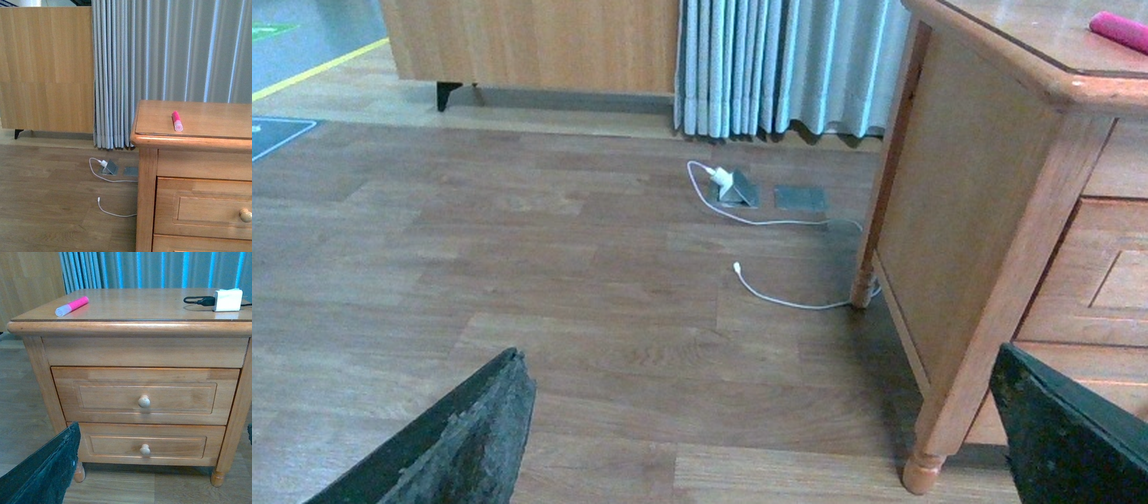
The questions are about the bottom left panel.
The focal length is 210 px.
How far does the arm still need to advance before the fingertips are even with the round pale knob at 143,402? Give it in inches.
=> 11 inches.
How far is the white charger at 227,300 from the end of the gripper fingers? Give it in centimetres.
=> 36 centimetres.
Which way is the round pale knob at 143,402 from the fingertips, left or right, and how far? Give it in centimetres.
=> 1 centimetre left.
